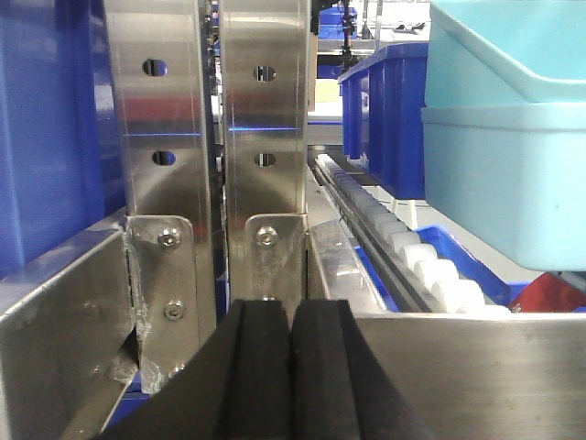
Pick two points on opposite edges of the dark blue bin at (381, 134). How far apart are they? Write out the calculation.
Physical size ≈ 17.7 cm
Endpoints: (380, 185), (383, 48)
Apparent size = √((383 − 380)² + (185 − 48)²) = 137 px
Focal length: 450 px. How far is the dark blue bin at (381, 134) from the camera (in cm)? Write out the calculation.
Distance from the camera = focal length × physical size / apparent size = 450 × 17.7 / 137 = 58.1 cm
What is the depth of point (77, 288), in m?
0.245
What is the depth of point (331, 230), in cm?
28.8
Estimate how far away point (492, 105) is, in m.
0.309
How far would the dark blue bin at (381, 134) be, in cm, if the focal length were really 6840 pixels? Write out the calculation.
Distance from the camera = focal length × physical size / apparent size = 6840 × 17.7 / 137 = 883.7 cm
